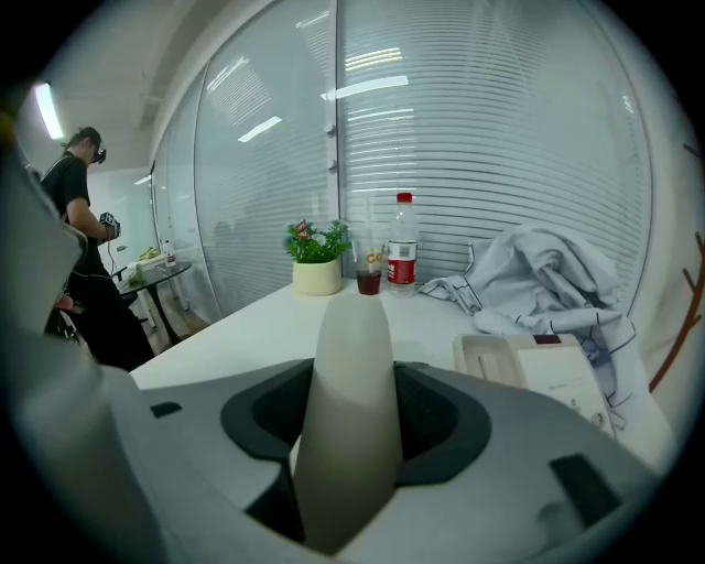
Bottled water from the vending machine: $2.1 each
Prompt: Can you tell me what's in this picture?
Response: It shows an indoor room with a white table holding a flowering potted plant, a clear cup with dark liquid, a labelled bottle, a pale crumpled cloth and a white box-like object, while a person in black stands at the left.

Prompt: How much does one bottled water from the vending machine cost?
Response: One bottled water costs $2.1.

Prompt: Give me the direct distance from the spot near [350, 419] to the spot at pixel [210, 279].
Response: 139.4 cm

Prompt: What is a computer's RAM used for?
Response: RAM temporarily holds the data and programs that a computer is actively using.

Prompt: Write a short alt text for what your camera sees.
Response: A white table with a potted plant, a cup of dark liquid, a bottle and crumpled cloth beside a glass partition, with a person standing in the background.

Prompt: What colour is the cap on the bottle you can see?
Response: Red

